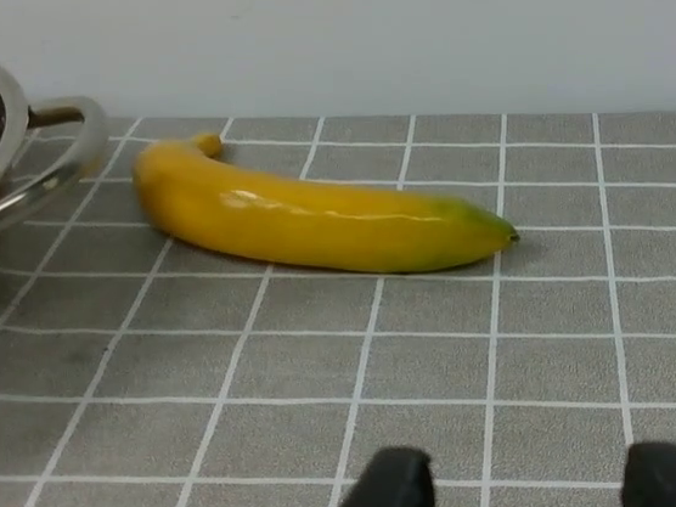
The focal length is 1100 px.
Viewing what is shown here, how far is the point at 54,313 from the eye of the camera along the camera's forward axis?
41.2cm

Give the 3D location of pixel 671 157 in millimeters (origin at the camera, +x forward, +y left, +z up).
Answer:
(447, -139, 40)

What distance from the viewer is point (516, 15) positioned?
493 millimetres

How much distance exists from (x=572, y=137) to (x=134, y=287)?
0.193 m

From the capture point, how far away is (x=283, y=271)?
0.414 meters

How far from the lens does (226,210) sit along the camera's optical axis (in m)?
0.414

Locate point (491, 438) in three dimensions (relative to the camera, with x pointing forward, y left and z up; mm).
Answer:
(332, -46, -56)

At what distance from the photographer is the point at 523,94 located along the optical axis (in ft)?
1.683

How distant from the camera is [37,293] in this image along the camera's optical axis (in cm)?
42.3

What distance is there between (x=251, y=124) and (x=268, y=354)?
17.6 centimetres

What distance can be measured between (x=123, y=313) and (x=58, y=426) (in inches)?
2.20

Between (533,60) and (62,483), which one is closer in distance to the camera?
(62,483)

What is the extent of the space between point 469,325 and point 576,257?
5.4cm

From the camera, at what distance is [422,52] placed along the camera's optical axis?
511 millimetres

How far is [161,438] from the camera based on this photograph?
1.154ft

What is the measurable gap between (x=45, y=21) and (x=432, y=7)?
17.9cm

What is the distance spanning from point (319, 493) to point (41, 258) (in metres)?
0.173

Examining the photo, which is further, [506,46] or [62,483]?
[506,46]

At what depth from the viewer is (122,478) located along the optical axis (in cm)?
34.0

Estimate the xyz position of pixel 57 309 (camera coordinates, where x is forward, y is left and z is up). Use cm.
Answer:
(41.3, 10.0, -2.0)
